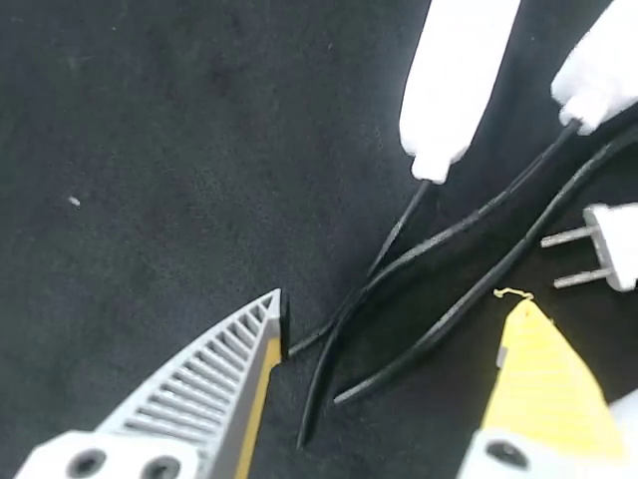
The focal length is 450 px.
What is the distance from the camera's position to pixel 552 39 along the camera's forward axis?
0.141m

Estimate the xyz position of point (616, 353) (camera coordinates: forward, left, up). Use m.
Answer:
(0.138, -0.093, -0.036)

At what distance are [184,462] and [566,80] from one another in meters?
0.133

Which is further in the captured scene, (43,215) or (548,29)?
(43,215)

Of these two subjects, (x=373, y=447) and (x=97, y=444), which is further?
(x=373, y=447)

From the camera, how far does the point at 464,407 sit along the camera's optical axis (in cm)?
14.4

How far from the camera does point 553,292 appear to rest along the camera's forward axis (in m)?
0.140

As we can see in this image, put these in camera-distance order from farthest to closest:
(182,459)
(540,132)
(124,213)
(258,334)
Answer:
(124,213), (540,132), (258,334), (182,459)

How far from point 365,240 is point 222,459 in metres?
0.085

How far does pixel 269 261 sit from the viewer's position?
0.153 meters

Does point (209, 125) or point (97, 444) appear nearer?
point (97, 444)

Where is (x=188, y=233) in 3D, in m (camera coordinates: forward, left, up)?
(0.157, 0.042, 0.000)

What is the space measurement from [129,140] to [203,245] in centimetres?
4.7

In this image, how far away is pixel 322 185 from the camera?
0.151m

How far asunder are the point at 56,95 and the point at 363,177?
11.6 centimetres

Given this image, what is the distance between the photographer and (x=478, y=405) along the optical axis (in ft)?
0.471

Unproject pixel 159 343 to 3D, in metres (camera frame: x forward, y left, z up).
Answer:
(0.159, 0.052, -0.038)

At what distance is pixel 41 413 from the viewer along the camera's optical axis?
0.543 ft

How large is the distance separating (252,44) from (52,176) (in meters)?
0.087

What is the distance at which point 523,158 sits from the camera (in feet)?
0.465

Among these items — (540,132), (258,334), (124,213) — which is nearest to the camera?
(258,334)

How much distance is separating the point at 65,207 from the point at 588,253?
0.577 feet

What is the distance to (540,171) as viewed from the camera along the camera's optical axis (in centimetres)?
14.1
